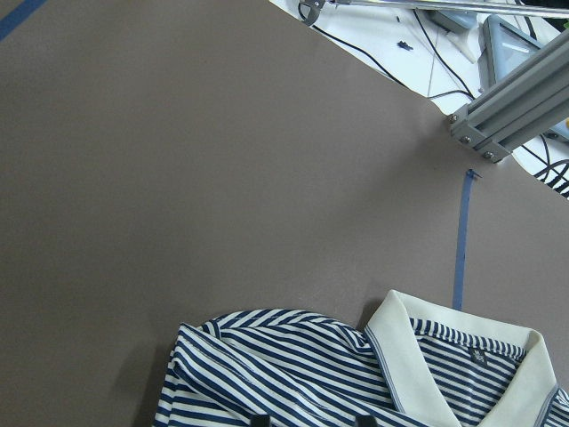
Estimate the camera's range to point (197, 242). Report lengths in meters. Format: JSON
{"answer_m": 0.276}

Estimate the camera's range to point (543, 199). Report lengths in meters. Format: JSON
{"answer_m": 0.472}

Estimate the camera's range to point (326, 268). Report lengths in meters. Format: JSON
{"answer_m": 0.312}

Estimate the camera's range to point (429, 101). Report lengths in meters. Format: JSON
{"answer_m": 0.448}

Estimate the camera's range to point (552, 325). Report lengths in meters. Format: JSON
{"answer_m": 0.397}

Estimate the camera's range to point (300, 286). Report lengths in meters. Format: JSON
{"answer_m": 0.296}

